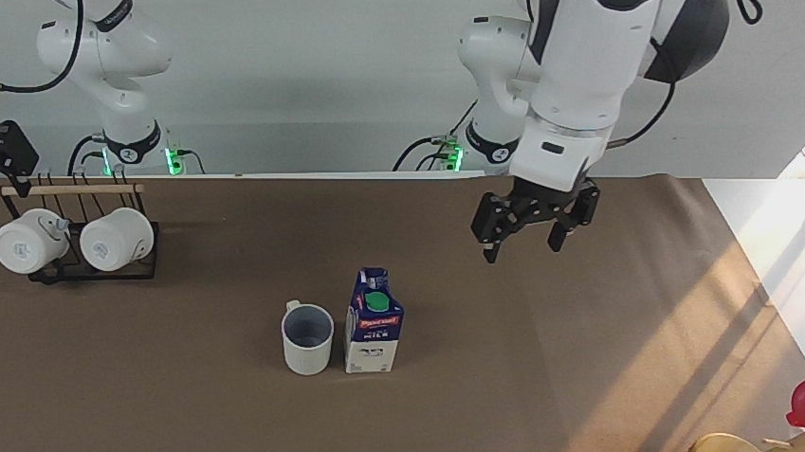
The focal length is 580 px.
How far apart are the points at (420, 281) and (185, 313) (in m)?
0.438
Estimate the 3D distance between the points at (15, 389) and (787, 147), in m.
2.517
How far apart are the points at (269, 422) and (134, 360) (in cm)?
25.9
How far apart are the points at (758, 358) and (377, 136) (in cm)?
126.5
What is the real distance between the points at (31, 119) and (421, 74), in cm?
122.5
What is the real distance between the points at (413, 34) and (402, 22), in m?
0.058
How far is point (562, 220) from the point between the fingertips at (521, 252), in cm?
7.3
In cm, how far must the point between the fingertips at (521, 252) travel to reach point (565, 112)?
23.0
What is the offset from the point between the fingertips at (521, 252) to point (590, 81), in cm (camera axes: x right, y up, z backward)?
-1.5, 14.3, 22.6
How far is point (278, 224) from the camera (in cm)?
117.3
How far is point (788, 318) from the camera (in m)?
1.067
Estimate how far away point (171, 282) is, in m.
1.081
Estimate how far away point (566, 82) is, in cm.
54.9
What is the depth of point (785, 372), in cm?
99.9
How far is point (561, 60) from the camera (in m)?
0.542
